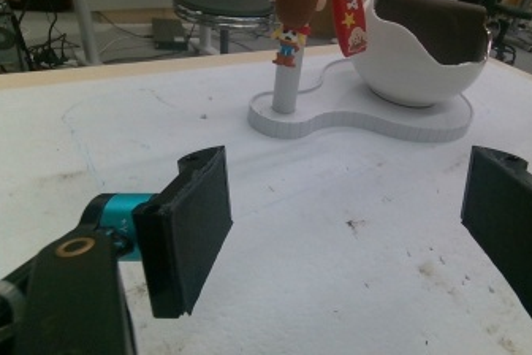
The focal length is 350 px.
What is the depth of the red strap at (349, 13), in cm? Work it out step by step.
Physical size ~ 2.1 cm
Edges: (333, 16), (362, 12)
Size in pixels = sqrt((362 - 333)**2 + (16 - 12)**2) = 29 px
Depth = focal length * physical size / size in pixels = 350 * 2.1 / 29 = 25.3 cm
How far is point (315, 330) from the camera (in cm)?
16.0
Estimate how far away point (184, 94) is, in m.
0.314
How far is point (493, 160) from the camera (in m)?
0.093
